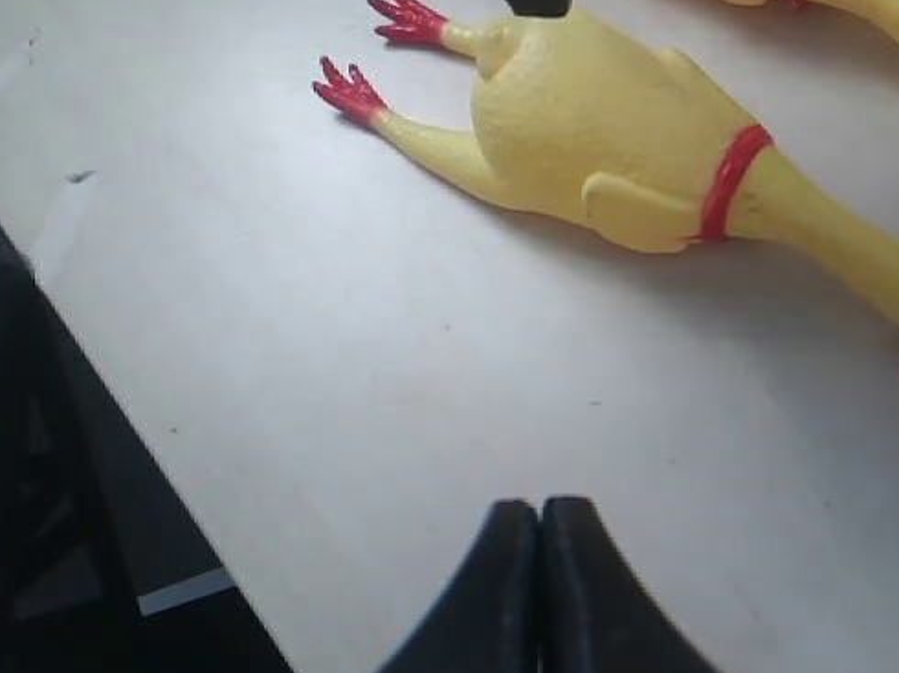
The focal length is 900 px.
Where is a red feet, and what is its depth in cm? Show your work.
Position in the image: (419, 22)
Edge pixels: (392, 40), (416, 0)
Size in the image = sqrt((416 - 392)**2 + (40 - 0)**2) = 47 px
Real size ~ 2.4 cm
Distance from the camera = focal length * real size / size in the image = 900 * 2.4 / 47 = 46.0 cm
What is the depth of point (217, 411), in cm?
41.7
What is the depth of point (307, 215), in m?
0.445
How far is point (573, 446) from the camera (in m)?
0.379
